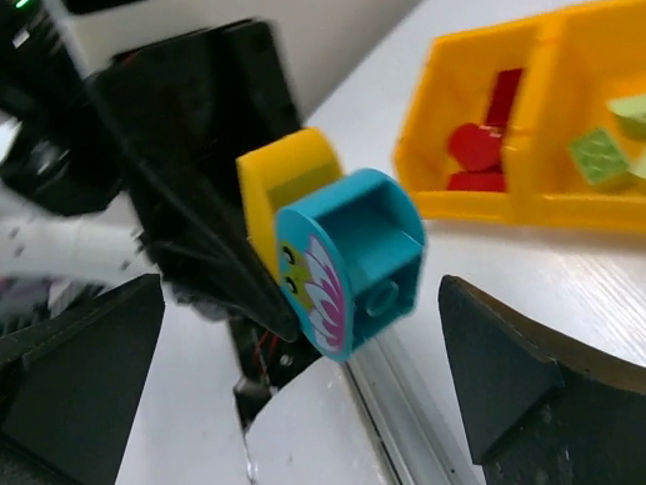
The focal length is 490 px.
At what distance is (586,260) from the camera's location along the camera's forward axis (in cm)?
38.8

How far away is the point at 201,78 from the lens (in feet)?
0.688

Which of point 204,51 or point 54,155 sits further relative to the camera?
point 54,155

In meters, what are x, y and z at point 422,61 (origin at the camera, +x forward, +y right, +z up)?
(0.607, 0.126, 0.227)

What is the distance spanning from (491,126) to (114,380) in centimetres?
43.2

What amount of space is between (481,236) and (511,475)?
382 millimetres

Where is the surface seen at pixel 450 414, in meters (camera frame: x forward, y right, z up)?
(0.411, 0.105, -0.142)

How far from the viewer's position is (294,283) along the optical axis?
169mm

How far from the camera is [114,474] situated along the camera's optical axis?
4.62 inches

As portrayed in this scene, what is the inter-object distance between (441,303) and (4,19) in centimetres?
23.5

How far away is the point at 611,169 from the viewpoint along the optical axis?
1.248ft

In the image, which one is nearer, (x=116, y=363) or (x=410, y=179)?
(x=116, y=363)

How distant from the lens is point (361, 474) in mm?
434

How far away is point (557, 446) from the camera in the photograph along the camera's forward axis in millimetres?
76

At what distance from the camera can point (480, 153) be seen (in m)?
0.449

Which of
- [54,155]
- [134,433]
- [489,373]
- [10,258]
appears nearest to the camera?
[489,373]

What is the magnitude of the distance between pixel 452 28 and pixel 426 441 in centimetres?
47.3

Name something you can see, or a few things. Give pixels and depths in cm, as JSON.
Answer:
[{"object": "tray", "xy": [559, 208], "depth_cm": 37.6}, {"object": "teal brick", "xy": [351, 258], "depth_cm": 14.9}]
